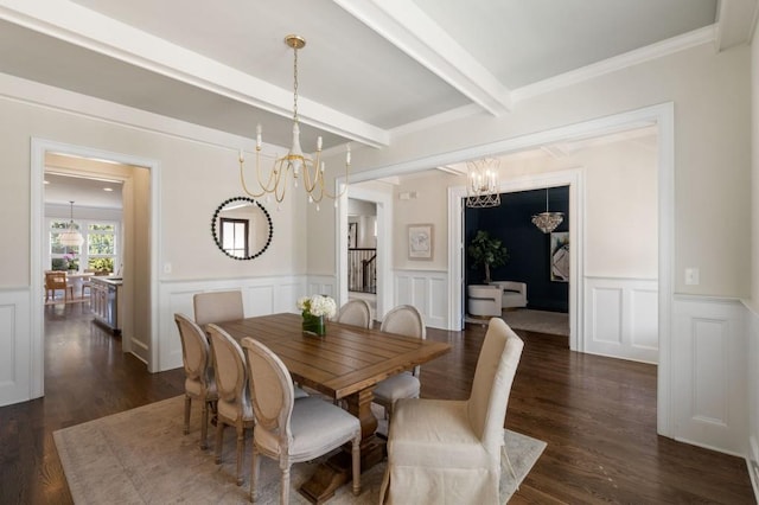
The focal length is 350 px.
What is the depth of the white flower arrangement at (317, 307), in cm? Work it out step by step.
Edges: (297, 302), (336, 308)
True span ≈ 29.2 cm
Apparent span = √((336 − 297)² + (308 − 302)²) = 39 px
Depth = focal length × true span ÷ apparent span = 350 × 29.2 ÷ 39 = 262.1 cm
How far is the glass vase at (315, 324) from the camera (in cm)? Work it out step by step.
Edges: (301, 325), (325, 325)
True span ≈ 18.1 cm
Apparent span = 325 − 301 = 24 px
Depth = focal length × true span ÷ apparent span = 350 × 18.1 ÷ 24 = 264.0 cm
